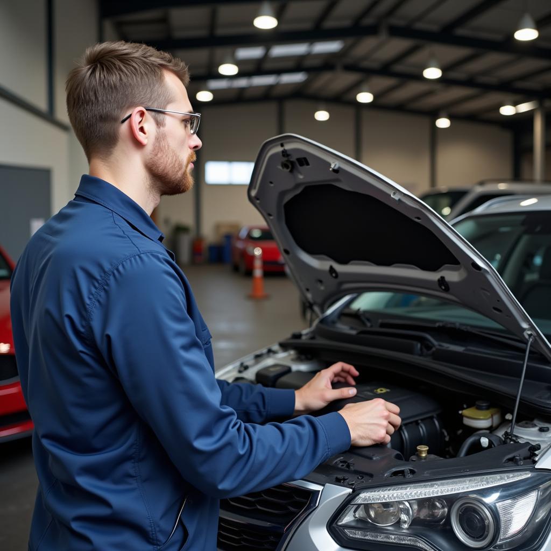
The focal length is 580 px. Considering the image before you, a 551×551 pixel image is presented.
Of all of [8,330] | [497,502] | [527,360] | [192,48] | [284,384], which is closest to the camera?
[497,502]

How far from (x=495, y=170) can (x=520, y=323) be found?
21978 millimetres

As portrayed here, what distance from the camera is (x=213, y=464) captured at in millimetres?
1111

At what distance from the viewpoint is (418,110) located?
21.1 m

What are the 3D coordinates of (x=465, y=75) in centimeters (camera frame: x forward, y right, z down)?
(1574, 515, -541)

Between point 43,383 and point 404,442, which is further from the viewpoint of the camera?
point 404,442

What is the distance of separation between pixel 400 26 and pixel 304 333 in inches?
430

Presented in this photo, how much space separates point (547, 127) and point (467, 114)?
288cm

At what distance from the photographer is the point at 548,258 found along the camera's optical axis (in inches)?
105

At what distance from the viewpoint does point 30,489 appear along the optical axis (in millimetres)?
3018

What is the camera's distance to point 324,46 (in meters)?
13.8

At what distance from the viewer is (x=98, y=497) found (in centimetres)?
111

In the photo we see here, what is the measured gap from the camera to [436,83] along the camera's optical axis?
1647 cm

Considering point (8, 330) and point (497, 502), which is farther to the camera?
point (8, 330)

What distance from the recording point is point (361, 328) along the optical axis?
2.33m

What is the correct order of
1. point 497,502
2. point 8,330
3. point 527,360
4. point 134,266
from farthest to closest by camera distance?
point 8,330
point 527,360
point 497,502
point 134,266

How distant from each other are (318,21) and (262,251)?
198 inches

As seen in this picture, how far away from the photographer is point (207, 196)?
20.4 meters

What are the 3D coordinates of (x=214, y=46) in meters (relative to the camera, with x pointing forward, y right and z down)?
(11.30, -1.19, -4.46)

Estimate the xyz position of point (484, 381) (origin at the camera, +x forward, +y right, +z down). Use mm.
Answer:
(1710, 613, 313)

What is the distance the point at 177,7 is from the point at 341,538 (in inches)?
346

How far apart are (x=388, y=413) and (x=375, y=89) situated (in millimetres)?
18357

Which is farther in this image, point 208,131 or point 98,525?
point 208,131
